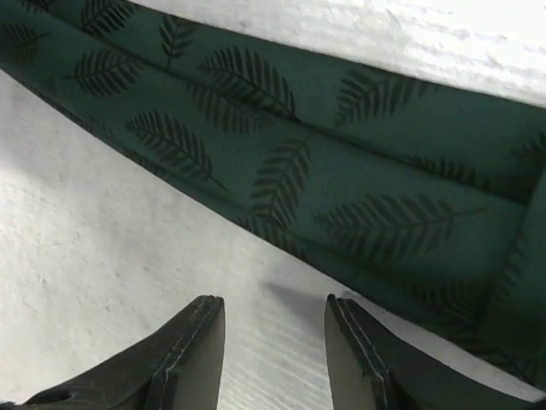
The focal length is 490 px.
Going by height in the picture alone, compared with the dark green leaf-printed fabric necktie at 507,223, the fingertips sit lower.
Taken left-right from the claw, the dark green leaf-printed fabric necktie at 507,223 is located 0.059 meters right.
